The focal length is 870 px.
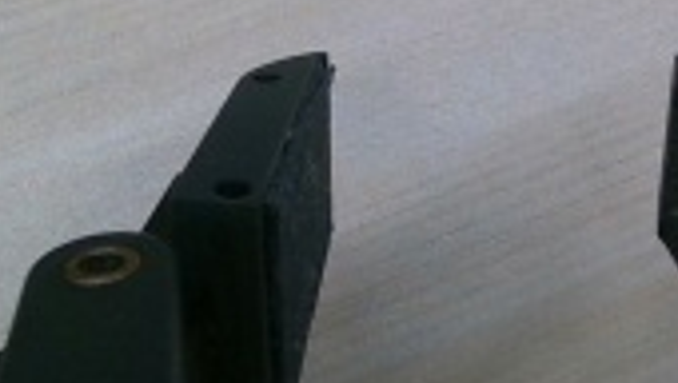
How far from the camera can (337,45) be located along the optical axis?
0.138 meters

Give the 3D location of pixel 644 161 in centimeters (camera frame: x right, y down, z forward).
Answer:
(4.8, -0.5, 13.1)

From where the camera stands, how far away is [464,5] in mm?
141

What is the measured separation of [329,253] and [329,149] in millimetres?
16

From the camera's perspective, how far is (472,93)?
0.444 ft

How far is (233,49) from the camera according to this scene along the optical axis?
138 mm

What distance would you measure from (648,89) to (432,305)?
50 mm

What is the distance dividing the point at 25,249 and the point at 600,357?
0.083 meters

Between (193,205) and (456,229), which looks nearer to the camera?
(193,205)

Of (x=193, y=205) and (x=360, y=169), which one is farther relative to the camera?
(x=360, y=169)

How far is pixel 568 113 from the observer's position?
0.440 ft

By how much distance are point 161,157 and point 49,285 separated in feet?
0.196

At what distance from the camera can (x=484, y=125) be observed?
0.134m

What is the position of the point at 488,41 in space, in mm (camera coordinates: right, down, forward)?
(25, -25, 139)

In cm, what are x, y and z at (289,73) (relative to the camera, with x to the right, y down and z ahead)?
(-0.6, -1.4, 10.3)

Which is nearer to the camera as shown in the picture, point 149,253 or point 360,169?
point 149,253

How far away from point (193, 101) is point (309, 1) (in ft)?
0.082

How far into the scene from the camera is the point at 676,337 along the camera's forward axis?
0.122 meters

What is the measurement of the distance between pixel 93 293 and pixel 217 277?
1.1 cm

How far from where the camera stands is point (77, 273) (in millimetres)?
76

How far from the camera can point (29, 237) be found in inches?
5.07
